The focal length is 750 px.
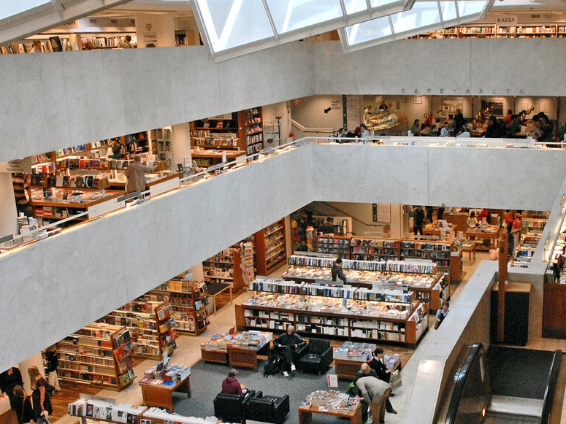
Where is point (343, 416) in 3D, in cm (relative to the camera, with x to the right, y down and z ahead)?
(101, 340, 1248)

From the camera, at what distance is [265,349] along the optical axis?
15547 millimetres

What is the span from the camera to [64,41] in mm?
18873

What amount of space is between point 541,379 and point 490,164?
10829 millimetres

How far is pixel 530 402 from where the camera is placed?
25.2 ft

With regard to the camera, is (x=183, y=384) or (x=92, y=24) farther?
(x=92, y=24)

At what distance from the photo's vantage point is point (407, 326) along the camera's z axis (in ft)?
51.2

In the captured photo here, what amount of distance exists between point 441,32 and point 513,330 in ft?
64.3

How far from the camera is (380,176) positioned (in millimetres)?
19370

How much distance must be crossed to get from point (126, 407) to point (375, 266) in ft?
26.7

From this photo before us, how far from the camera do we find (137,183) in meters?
14.0

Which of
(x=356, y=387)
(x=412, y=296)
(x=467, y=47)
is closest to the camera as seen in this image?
(x=356, y=387)

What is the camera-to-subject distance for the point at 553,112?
27.9 m

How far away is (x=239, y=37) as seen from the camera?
1458 cm

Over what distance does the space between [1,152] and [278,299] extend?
25.6ft

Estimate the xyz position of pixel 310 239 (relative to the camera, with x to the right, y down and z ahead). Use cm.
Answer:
(80, 78, 2169)

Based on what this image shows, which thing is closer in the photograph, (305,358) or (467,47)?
(305,358)

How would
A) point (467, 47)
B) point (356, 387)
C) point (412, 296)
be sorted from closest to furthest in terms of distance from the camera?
point (356, 387) < point (412, 296) < point (467, 47)

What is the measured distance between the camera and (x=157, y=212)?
13341 mm

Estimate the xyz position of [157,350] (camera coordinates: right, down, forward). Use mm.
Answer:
(-2658, 2935, 15764)

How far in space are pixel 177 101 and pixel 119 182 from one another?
2527 millimetres

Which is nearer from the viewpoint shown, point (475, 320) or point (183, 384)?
point (475, 320)

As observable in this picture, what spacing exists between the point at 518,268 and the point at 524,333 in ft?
4.16
